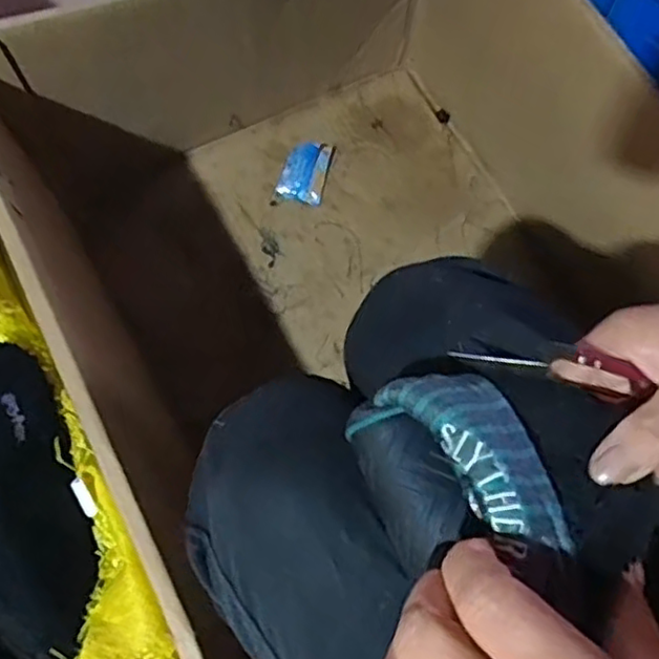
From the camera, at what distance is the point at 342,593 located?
28.2cm

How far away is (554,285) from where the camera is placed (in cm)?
75.7

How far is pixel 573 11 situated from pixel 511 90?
150 mm

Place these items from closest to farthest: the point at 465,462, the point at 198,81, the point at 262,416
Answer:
the point at 465,462, the point at 262,416, the point at 198,81

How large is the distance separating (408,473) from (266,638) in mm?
116

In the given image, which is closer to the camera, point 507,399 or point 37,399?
point 507,399

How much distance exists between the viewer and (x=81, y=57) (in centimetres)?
59.6

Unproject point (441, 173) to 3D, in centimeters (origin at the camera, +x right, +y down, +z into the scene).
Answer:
(13.6, -19.0, 84.1)

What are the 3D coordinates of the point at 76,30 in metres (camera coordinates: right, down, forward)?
(-0.208, -0.245, 0.569)

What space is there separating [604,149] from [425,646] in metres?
0.499

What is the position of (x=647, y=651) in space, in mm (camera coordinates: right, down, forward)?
(104, 105, 224)

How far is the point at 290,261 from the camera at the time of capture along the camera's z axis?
31.14 inches

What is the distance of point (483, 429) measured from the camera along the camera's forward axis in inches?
9.82

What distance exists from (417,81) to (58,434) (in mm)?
627

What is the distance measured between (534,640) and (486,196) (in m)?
0.687

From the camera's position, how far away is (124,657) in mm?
402

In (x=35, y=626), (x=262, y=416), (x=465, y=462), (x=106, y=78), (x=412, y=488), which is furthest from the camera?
(x=106, y=78)

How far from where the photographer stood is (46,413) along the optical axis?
0.447 m

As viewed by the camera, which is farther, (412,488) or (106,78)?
(106,78)

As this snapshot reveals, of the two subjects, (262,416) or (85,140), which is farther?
(85,140)

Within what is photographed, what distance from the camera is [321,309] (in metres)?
0.772

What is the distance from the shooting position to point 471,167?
0.834m

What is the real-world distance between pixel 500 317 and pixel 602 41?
0.340 m
